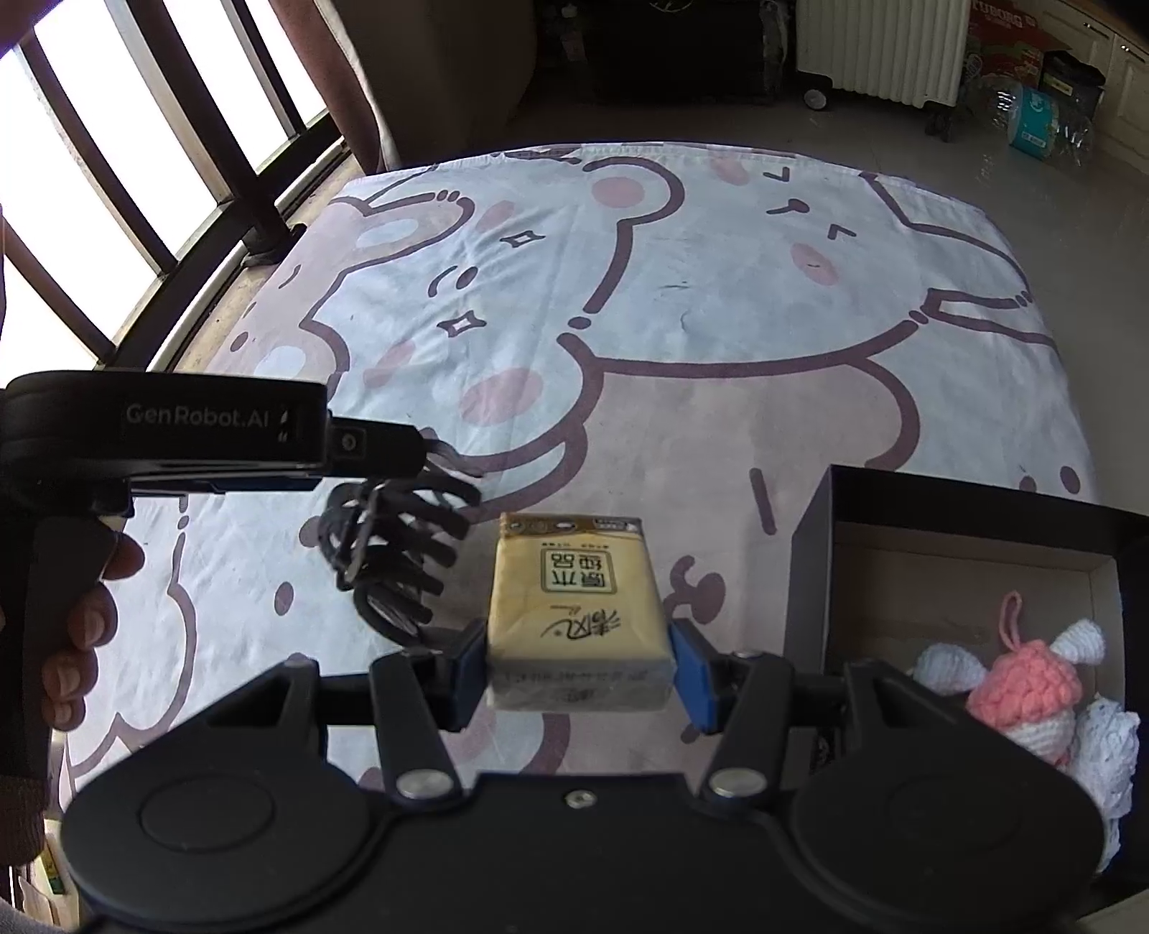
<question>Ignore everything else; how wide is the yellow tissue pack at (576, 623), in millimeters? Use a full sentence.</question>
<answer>The width across the yellow tissue pack at (576, 623) works out to 44 millimeters.</answer>
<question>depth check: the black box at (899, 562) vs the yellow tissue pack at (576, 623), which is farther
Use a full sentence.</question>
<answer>When the black box at (899, 562) and the yellow tissue pack at (576, 623) are compared by camera distance, the farther is the black box.</answer>
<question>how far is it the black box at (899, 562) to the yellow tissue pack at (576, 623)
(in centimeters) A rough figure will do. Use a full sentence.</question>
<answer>The vector from the black box at (899, 562) to the yellow tissue pack at (576, 623) has a length of 18 centimeters.</answer>
